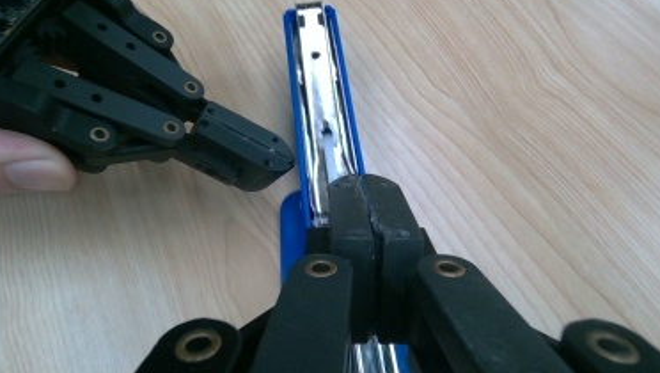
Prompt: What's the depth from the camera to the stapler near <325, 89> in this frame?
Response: 0.164 metres.

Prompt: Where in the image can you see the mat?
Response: This photo doesn't show any mat.

